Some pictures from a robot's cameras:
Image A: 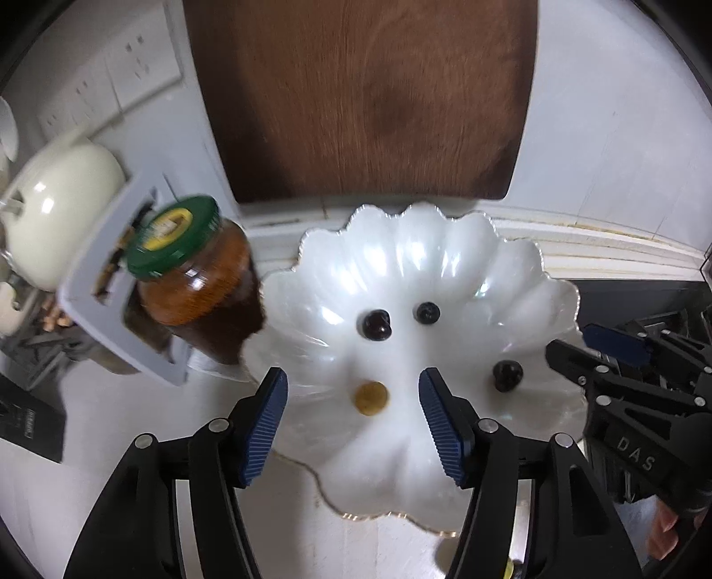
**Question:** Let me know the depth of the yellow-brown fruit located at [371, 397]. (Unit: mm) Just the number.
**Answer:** 208

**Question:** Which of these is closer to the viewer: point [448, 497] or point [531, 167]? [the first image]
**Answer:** point [448, 497]

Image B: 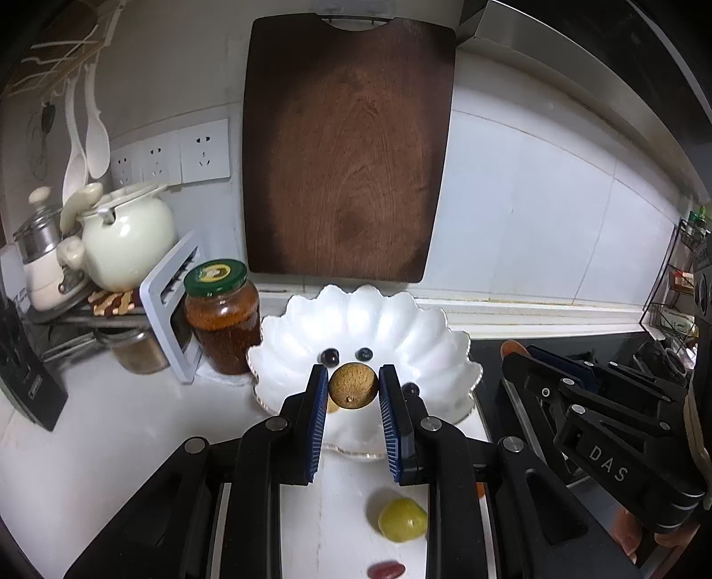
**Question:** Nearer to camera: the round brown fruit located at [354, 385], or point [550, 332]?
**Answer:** round brown fruit located at [354, 385]

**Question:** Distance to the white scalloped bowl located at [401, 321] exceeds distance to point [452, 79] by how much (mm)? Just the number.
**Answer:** 184

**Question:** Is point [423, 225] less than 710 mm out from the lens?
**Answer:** Yes.

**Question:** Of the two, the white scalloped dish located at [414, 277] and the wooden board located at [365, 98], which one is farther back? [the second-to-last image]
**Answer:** white scalloped dish

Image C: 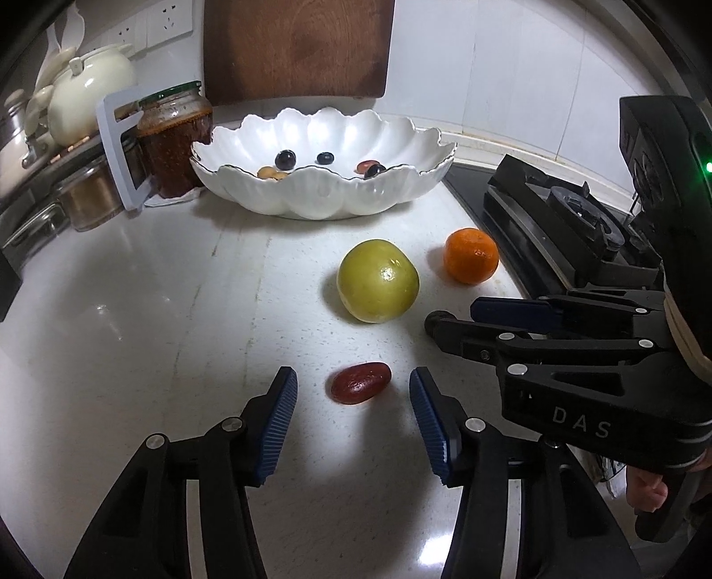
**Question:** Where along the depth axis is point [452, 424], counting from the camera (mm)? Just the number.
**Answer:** 73

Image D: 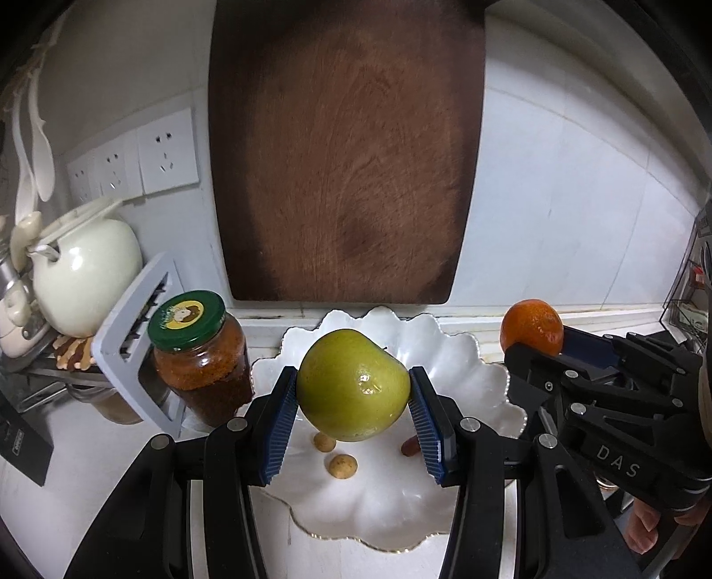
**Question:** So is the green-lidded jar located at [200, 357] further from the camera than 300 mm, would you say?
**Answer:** No.

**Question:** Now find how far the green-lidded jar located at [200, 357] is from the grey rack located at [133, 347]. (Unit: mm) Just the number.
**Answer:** 80

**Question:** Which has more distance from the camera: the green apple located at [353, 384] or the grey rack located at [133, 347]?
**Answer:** grey rack

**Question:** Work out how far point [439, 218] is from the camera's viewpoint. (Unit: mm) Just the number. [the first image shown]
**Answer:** 266

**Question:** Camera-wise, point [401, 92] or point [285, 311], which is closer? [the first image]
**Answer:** point [401, 92]

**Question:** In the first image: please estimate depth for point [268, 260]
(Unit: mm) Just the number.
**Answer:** 324

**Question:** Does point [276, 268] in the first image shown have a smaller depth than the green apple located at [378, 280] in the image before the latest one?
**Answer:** No.

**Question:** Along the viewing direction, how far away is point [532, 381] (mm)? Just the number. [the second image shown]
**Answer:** 120

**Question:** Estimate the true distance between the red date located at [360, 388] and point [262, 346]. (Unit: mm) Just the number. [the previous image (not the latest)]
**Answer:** 66

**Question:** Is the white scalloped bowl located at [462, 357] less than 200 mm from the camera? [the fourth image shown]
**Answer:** No.

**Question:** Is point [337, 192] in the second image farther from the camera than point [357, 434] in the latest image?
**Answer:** Yes.

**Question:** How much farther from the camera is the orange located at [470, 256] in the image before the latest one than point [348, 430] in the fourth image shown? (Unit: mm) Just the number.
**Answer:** 87

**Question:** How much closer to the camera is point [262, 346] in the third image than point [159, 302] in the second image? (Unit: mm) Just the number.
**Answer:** 98

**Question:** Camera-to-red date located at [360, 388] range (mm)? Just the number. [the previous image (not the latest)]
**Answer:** 129

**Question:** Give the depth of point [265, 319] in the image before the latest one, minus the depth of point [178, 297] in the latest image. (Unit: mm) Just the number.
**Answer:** -71

